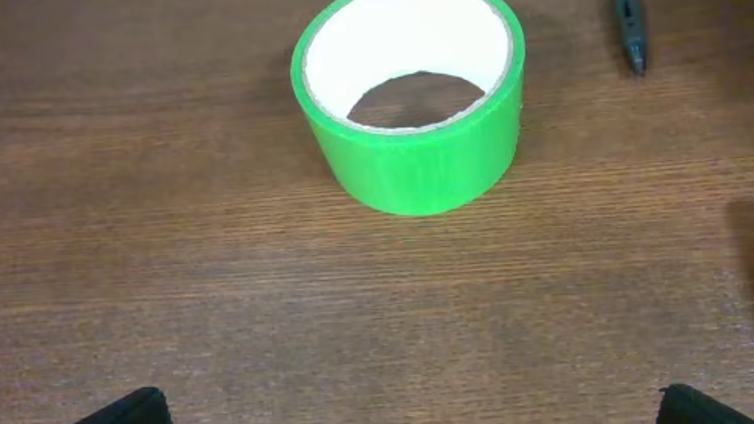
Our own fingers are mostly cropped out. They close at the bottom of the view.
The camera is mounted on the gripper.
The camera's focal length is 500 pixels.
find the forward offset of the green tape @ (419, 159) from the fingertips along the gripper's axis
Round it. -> approx. 4 inches
